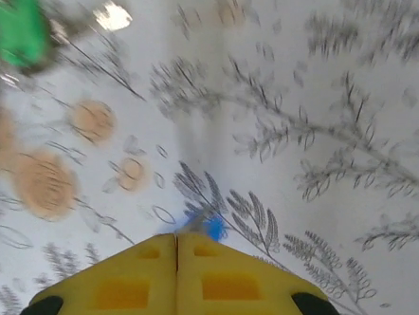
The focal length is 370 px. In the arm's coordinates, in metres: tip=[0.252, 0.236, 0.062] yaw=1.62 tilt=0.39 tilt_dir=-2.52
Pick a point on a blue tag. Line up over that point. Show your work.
Blue tag: at (214, 227)
Going straight down, the gripper lands at: (204, 186)
Gap right in the picture ≈ 0.004 m
Gap up in the picture ≈ -0.016 m
Picture right, in the arm's axes = (cos(yaw), sin(yaw)) = (cos(1.62), sin(1.62)) = (-0.049, 0.999)
Picture up, in the arm's axes = (-sin(yaw), cos(yaw)) = (-0.999, -0.049)
Move = gap right × picture right + gap up × picture up = 0.004 × (-0.049, 0.999) + (-0.016) × (-0.999, -0.049) = (0.016, 0.005) m
Goal = tip + move = (0.252, 0.236) + (0.016, 0.005) = (0.268, 0.241) m
Distance to move = √(0.016² + 0.005²) = 0.017 m
Lined up before moving (within 0.02 m)? 0.017 < 0.02, so yes
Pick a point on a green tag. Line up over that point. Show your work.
Green tag: at (16, 16)
Going straight down, the gripper lands at: (204, 186)
Gap right in the picture ≈ -0.077 m
Gap up in the picture ≈ 0.070 m
Picture right, in the arm's axes = (cos(yaw), sin(yaw)) = (cos(1.62), sin(1.62)) = (-0.049, 0.999)
Picture up, in the arm's axes = (-sin(yaw), cos(yaw)) = (-0.999, -0.049)
Move = gap right × picture right + gap up × picture up = -0.077 × (-0.049, 0.999) + 0.070 × (-0.999, -0.049) = (-0.066, -0.080) m
Goal = tip + move = (0.252, 0.236) + (-0.066, -0.080) = (0.186, 0.156) m
Distance to move = √((-0.066)² + (-0.080)²) = 0.104 m
Lined up before moving (within 0.02 m)? 0.104 ≥ 0.02, so no
